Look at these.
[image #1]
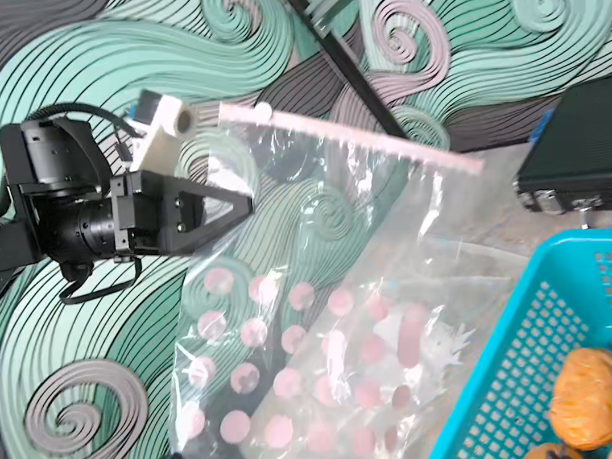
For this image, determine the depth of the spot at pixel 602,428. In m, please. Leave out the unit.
0.269

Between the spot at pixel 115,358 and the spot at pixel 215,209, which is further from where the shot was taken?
spot at pixel 115,358

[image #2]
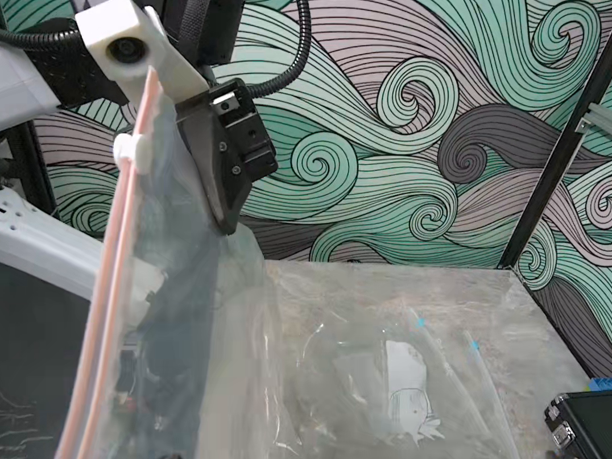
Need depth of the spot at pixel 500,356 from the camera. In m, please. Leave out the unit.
0.689

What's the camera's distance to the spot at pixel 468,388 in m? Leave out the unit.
0.622

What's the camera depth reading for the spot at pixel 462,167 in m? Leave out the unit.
0.829

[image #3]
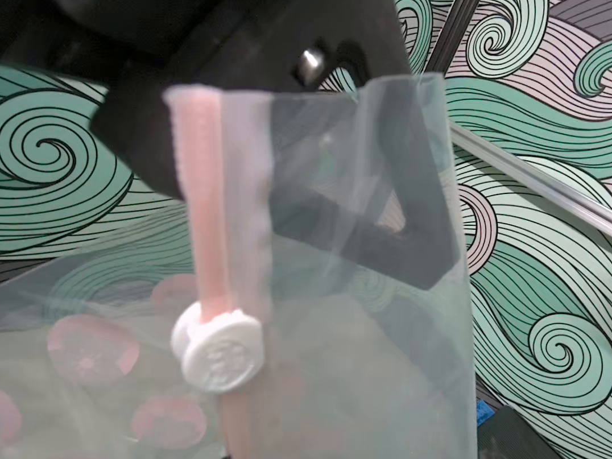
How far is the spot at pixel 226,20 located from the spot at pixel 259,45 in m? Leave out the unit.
0.007

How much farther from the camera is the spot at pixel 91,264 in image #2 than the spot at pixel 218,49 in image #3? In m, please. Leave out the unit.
0.408

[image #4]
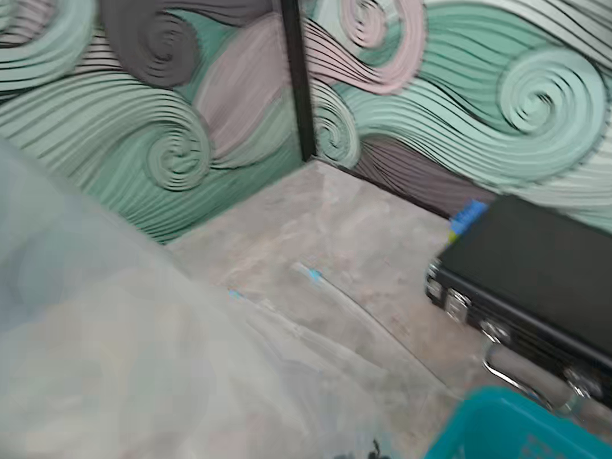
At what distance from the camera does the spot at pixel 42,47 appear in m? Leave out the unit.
0.531

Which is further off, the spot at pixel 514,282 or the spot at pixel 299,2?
spot at pixel 299,2

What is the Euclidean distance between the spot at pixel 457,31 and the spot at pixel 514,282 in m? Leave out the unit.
0.332

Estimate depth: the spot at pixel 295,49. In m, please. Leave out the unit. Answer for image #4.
0.755

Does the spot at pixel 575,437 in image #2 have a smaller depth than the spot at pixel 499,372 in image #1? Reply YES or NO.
NO.

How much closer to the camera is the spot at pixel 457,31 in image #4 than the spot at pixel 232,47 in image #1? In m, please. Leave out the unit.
0.289

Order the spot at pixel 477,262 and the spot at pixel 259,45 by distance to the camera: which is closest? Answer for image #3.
spot at pixel 259,45

